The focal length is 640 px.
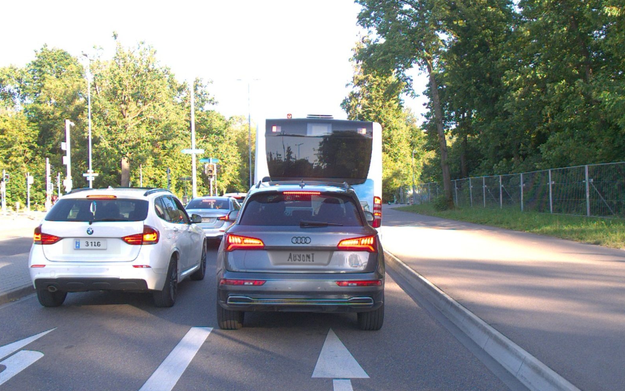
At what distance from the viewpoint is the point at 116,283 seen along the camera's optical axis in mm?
7675

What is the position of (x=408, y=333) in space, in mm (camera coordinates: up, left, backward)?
(-1458, -1070, -7098)

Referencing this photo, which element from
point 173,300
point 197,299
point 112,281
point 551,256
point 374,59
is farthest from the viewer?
point 374,59

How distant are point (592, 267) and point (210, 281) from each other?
659 centimetres

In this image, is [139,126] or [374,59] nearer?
[374,59]

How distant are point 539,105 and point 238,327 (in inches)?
1222

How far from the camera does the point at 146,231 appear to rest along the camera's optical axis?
312 inches

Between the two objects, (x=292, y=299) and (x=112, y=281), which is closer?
(x=292, y=299)

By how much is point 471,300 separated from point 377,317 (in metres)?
1.69

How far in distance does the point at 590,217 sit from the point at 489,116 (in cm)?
1779

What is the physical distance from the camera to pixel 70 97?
78.2 meters

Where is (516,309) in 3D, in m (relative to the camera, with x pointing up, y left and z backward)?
(-1.29, -2.41, -7.51)

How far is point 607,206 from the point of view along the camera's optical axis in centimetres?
2470

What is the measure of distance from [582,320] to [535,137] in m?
31.0

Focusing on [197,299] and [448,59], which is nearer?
[197,299]

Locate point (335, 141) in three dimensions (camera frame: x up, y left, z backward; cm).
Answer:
(101, -44, -1236)

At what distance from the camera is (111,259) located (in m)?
7.82

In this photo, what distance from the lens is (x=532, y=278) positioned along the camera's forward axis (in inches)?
388

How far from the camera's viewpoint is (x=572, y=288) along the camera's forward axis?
870 centimetres

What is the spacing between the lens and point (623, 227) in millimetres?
17338

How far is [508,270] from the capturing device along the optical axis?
35.4 feet

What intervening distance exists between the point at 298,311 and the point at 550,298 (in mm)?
3411

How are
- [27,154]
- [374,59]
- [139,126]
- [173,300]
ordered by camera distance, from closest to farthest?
[173,300] → [374,59] → [139,126] → [27,154]
